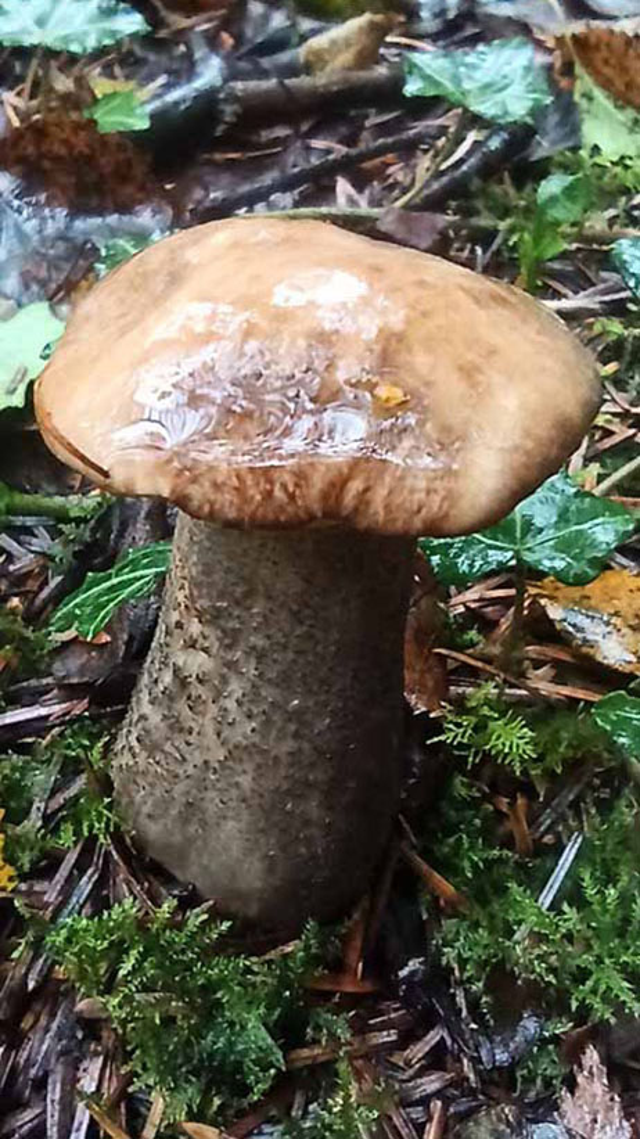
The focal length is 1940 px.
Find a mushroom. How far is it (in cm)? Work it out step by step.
Location: (297, 521)
Edges: (241, 915), (341, 233)
Size in the image = √((341 − 241)² + (915 − 233)²) = 689 px
Physical size ≈ 11.2 cm
Distance = focal length × physical size / size in the image = 1940 × 11.2 / 689 = 31.5 cm
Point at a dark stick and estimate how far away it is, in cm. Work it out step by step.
Location: (298, 178)
Edges: (179, 222), (439, 128)
Size in the image = √((439 − 179)² + (222 − 128)²) = 276 px
Physical size ≈ 7.6 cm
Distance = focal length × physical size / size in the image = 1940 × 7.6 / 276 = 53.4 cm
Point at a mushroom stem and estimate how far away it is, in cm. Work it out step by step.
Location: (272, 718)
Edges: (247, 917), (292, 531)
Size in the image = √((292 − 247)² + (917 − 531)²) = 389 px
Physical size ≈ 7.3 cm
Distance = focal length × physical size / size in the image = 1940 × 7.3 / 389 = 36.4 cm
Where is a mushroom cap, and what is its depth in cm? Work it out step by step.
Location: (315, 383)
Edges: (49, 366), (597, 403)
Size in the image = √((597 − 49)² + (403 − 366)²) = 549 px
Physical size ≈ 8.6 cm
Distance = focal length × physical size / size in the image = 1940 × 8.6 / 549 = 30.4 cm
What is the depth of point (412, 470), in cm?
29.8
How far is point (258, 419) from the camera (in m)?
0.300
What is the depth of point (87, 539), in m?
0.440
